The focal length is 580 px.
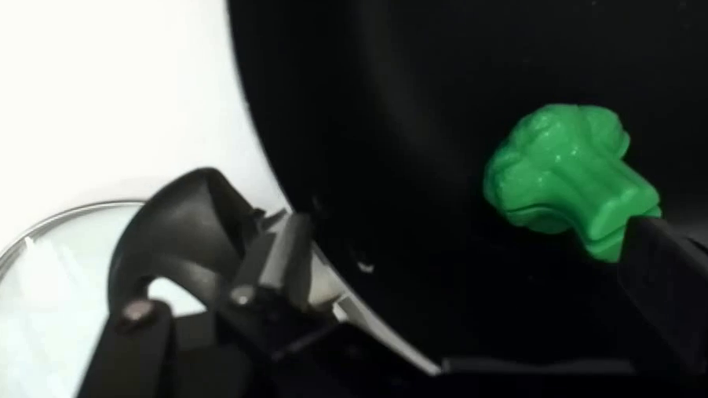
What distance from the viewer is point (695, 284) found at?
12.9 cm

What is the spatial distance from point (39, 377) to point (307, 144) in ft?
0.861

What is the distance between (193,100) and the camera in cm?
27.0

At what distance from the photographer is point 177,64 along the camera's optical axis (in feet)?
0.873

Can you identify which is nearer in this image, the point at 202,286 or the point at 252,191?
the point at 202,286

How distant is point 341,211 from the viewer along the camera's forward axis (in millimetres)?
178

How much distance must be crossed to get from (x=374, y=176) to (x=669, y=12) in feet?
0.426

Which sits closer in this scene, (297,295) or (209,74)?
(297,295)

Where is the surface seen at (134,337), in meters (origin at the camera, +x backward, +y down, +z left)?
(-0.103, 0.024, 0.039)

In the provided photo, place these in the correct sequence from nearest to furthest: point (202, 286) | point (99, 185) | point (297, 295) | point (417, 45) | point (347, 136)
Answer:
1. point (297, 295)
2. point (202, 286)
3. point (347, 136)
4. point (417, 45)
5. point (99, 185)

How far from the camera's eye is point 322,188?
0.175m

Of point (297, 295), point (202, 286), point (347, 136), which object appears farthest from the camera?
point (347, 136)

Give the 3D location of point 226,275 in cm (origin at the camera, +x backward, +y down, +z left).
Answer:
(-16.3, 2.2, 3.6)

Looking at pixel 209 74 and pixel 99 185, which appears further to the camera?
pixel 99 185

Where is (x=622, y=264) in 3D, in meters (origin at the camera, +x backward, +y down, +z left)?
(-0.162, 0.018, -0.075)

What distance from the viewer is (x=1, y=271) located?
1.051ft

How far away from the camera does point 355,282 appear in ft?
0.537

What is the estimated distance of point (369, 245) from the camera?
18.0 cm

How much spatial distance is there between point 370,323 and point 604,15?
152mm

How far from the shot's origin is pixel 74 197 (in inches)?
11.74

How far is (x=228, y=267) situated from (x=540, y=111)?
0.120 meters

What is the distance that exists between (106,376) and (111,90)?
8.43 inches

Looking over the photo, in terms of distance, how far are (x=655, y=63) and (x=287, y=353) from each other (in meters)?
0.195
